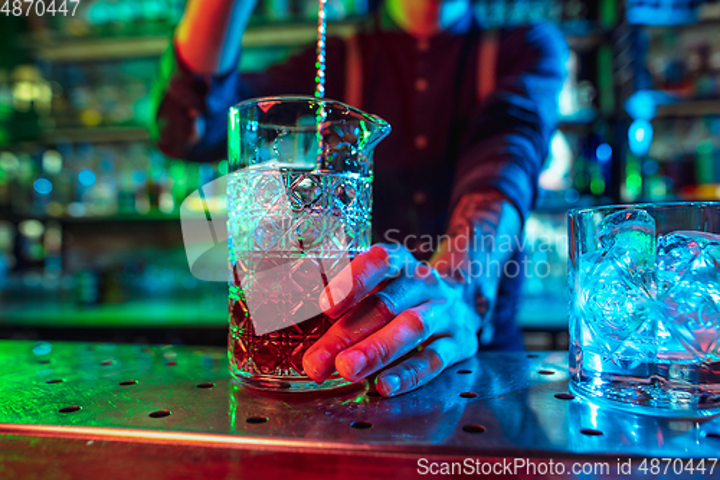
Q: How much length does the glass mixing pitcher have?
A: 15.3 centimeters, roughly.
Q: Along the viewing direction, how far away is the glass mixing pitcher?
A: Estimated at 34.3 centimeters.
